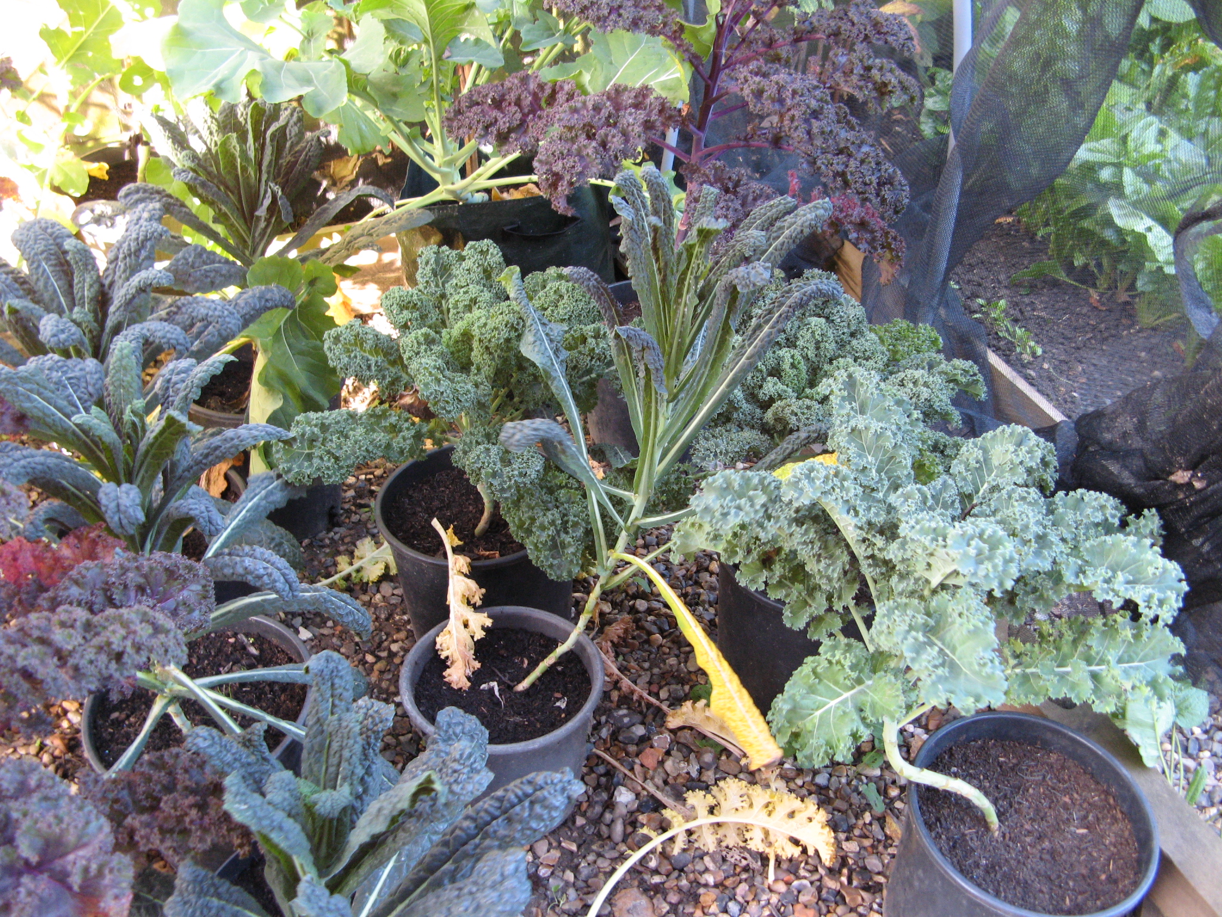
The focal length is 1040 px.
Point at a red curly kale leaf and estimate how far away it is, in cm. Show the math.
Position in the image: (564, 128)
Opposite edges: (446, 120), (676, 125)
Size in pixels = √((676 − 446)² + (125 − 120)²) = 230 px
Real size ≈ 31.1 cm
Depth = focal length × real size ÷ size in pixels = 1040 × 31.1 ÷ 230 = 140.6 cm
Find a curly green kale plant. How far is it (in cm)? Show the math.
Position in the image: (946, 584)
Opposite edges: (693, 511), (1181, 651)
Size in pixels = √((1181 − 693)² + (651 − 511)²) = 508 px
Real size ≈ 50.4 cm
Depth = focal length × real size ÷ size in pixels = 1040 × 50.4 ÷ 508 = 103.2 cm
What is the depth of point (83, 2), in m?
1.703
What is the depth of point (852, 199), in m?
1.351
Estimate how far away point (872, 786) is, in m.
1.250
